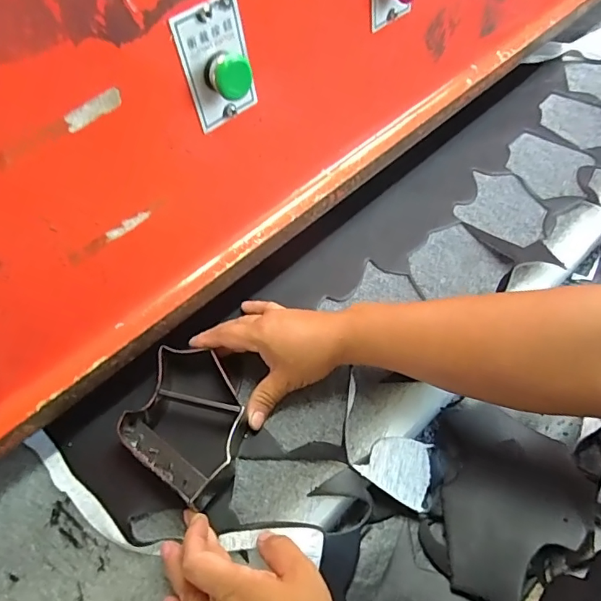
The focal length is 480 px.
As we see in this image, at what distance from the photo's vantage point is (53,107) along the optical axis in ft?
1.048

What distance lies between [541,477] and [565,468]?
0.073ft

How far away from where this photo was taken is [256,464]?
42.8 centimetres

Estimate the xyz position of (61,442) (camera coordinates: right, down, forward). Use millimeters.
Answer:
(-225, 134, 457)

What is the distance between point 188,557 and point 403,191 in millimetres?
473

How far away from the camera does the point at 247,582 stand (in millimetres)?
331

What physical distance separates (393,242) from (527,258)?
5.71 inches

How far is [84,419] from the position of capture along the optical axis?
468 mm

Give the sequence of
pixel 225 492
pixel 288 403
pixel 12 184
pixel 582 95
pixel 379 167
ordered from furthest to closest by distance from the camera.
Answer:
pixel 582 95 → pixel 379 167 → pixel 288 403 → pixel 225 492 → pixel 12 184

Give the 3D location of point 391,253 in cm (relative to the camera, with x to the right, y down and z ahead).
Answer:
(10.6, -5.5, 56.1)

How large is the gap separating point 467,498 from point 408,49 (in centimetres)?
47.6

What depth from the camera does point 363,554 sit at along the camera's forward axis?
40.7cm

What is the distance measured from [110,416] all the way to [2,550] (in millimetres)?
133

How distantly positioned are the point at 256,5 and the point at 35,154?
210 millimetres

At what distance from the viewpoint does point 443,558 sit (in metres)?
0.388

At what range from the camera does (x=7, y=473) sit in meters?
0.442

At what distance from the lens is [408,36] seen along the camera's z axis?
21.23 inches

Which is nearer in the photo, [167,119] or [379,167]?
[167,119]

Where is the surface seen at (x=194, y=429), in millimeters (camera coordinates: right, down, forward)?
(-100, 122, 457)

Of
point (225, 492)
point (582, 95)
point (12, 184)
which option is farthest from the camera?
point (582, 95)

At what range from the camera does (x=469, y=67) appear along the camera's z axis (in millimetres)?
656

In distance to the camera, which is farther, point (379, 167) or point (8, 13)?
point (379, 167)

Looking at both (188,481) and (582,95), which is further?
(582,95)
